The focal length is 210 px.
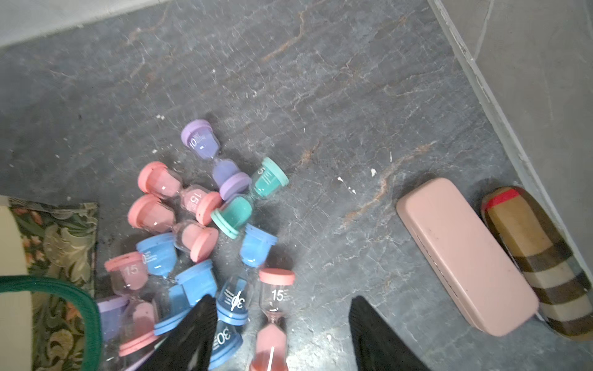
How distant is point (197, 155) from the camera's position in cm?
28.9

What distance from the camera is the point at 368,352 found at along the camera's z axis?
75 millimetres

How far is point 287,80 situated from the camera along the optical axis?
0.332 meters

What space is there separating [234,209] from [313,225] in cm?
10.6

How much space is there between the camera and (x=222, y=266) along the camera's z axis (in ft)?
0.919

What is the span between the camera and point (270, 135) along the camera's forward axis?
0.313 m

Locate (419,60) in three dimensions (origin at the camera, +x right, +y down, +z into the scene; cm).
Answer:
(21.2, -18.6, 33.2)

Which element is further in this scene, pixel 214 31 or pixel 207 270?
pixel 214 31

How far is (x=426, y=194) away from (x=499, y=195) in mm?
95

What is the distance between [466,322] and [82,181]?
55.0 centimetres

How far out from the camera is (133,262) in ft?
0.833

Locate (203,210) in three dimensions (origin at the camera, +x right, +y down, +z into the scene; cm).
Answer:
(-10.3, 2.8, 25.6)

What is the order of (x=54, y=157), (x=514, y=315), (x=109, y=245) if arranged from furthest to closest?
(x=54, y=157) → (x=109, y=245) → (x=514, y=315)

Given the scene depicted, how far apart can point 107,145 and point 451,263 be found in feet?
1.619

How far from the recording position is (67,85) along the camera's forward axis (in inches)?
13.65

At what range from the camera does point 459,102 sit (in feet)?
1.028
